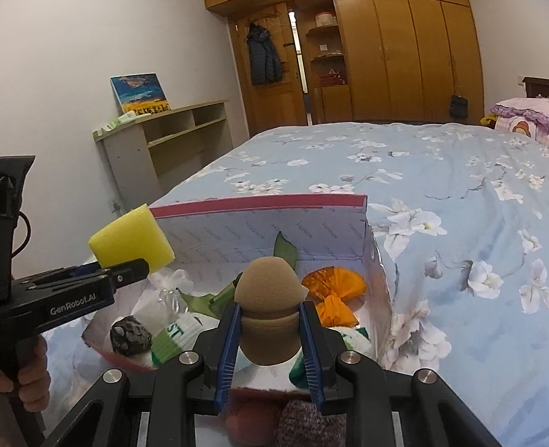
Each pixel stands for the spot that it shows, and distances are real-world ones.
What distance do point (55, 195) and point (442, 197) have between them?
64.25 inches

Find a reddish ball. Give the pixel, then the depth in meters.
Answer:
[248,422], 0.137 meters

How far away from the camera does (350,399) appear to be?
6.0 cm

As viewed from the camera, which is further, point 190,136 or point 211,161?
point 211,161

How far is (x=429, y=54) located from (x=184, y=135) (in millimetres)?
2656

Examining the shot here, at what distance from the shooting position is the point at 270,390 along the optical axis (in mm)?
137

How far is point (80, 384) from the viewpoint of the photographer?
18.4 centimetres

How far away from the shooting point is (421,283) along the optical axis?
0.22 metres

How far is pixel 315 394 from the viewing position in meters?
0.07

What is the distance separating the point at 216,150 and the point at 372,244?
88.72 inches

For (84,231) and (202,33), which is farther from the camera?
(202,33)

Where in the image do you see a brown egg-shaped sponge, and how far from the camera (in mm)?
(269, 313), 111 mm

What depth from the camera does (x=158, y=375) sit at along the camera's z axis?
6.4 cm

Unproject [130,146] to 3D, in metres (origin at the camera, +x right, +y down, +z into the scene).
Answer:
(-0.818, -0.456, 1.266)

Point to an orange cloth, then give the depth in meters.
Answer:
(333, 293), 0.226 meters

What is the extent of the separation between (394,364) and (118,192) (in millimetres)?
1751

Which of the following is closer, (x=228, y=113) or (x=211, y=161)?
(x=211, y=161)

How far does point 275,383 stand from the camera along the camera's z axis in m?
0.18

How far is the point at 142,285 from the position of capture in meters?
0.30

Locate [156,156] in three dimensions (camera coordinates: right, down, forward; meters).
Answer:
(-0.878, -0.511, 1.738)
